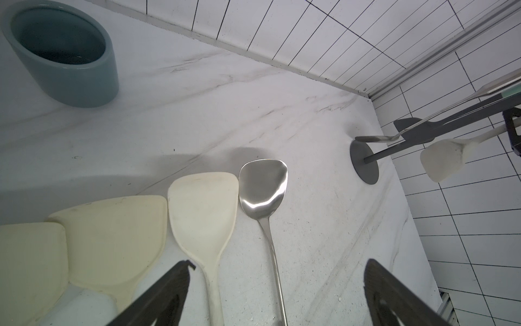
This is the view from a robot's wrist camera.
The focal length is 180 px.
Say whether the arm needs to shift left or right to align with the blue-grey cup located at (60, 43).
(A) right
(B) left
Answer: B
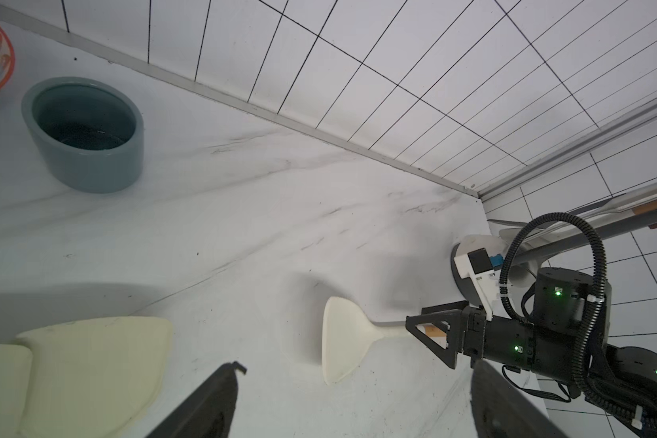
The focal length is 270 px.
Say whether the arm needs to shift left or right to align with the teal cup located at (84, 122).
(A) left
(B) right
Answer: A
